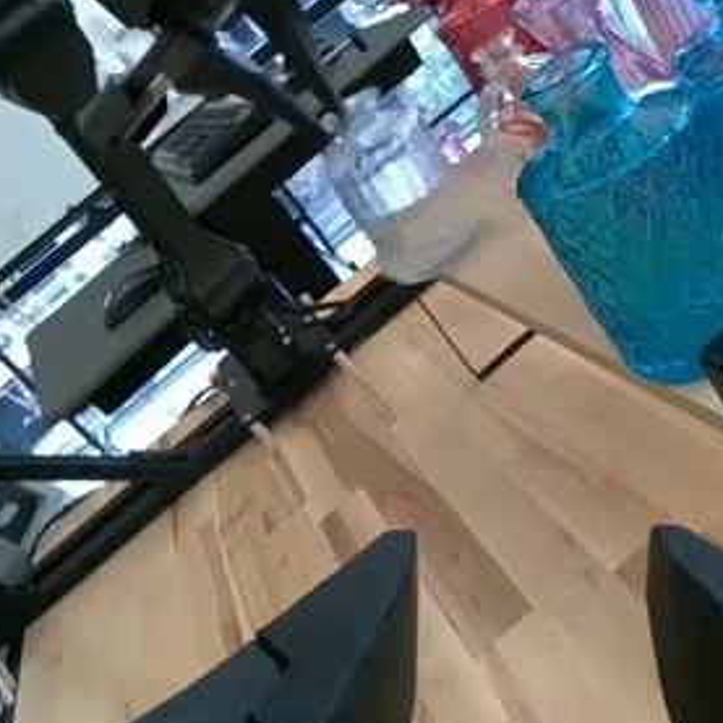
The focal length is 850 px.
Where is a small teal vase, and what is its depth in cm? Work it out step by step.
Location: (651, 225)
Opposite edges: (560, 258), (721, 156)
Size in the image = √((721 − 560)² + (258 − 156)²) = 191 px
Real size ≈ 5.7 cm
Distance from the camera = focal length × real size / size in the image = 850 × 5.7 / 191 = 25.4 cm
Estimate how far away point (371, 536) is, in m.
0.608
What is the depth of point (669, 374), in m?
0.291
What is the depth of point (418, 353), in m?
0.770
